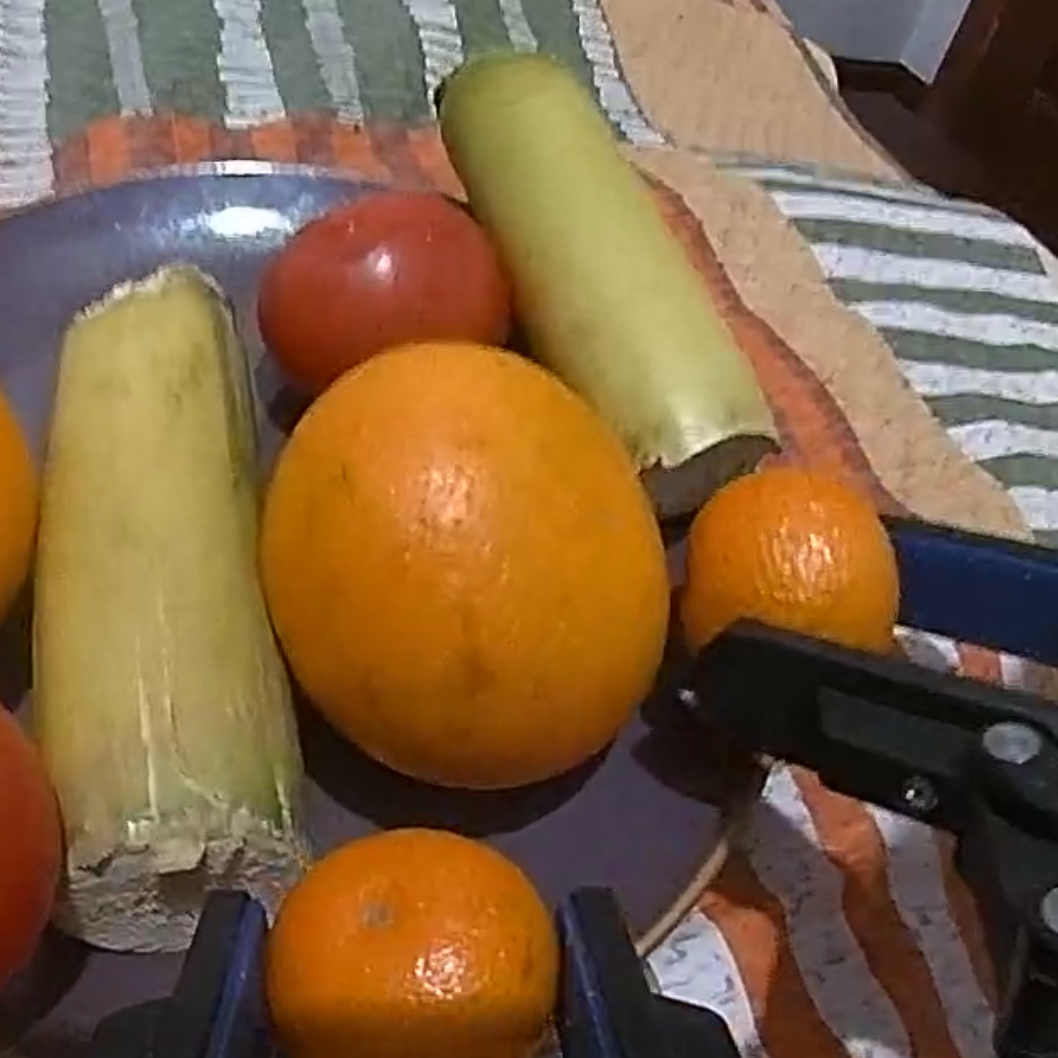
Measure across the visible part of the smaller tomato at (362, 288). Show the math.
Real span ≈ 4.5 cm
Edge pixels: (257, 316), (499, 253)
Span in the image = √((499 − 257)² + (316 − 253)²) = 250 px
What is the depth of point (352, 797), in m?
0.156
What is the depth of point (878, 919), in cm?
15.5
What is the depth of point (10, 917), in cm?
10.6
